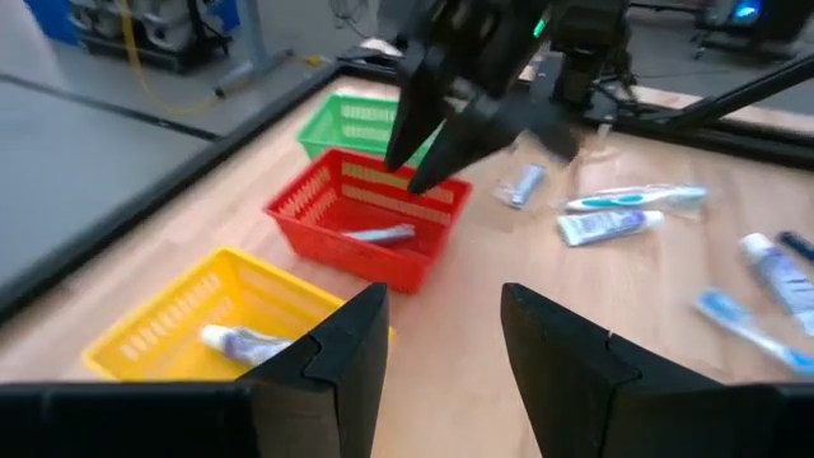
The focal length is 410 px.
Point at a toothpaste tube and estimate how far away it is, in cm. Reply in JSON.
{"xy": [242, 342], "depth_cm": 28.5}
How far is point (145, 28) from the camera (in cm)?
257.4
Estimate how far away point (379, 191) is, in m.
0.414
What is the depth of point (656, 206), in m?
0.445
